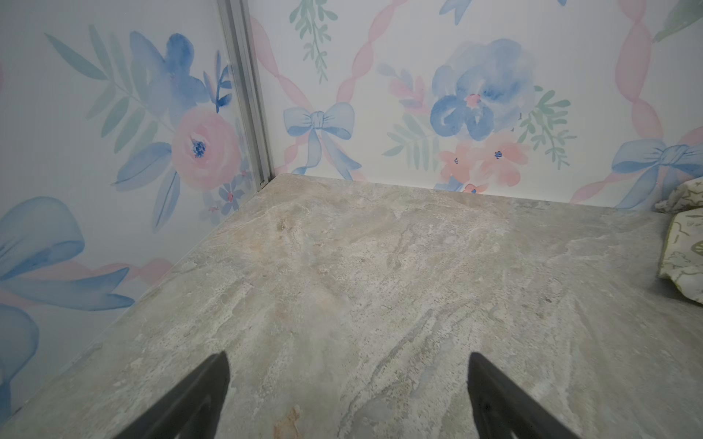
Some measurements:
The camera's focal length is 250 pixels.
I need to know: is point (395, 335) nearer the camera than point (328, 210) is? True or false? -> True
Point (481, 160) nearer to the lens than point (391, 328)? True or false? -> False
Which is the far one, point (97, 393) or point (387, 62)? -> Point (387, 62)
